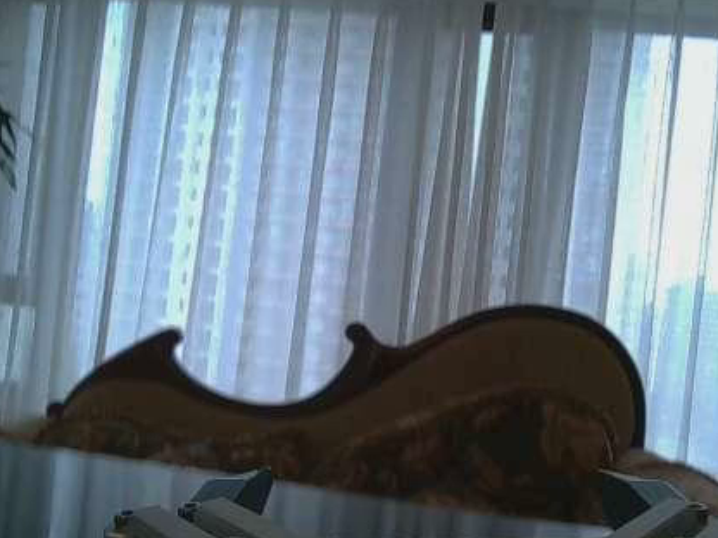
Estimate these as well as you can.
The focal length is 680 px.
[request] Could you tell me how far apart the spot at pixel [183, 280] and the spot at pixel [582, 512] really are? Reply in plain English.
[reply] I'd say 1.7 meters.
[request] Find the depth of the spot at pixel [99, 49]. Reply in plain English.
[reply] Depth: 2.8 meters.
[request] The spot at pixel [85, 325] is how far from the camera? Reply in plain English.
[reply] 2.6 meters, roughly.
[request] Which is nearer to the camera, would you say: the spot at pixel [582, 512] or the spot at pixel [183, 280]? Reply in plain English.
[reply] The spot at pixel [582, 512] is closest.
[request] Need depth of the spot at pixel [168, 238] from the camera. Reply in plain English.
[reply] 2.6 meters, roughly.
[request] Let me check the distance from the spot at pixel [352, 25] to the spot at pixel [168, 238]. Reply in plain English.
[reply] Estimated: 1.1 meters.
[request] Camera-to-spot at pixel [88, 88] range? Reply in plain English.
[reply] It's roughly 2.8 meters from the lens.
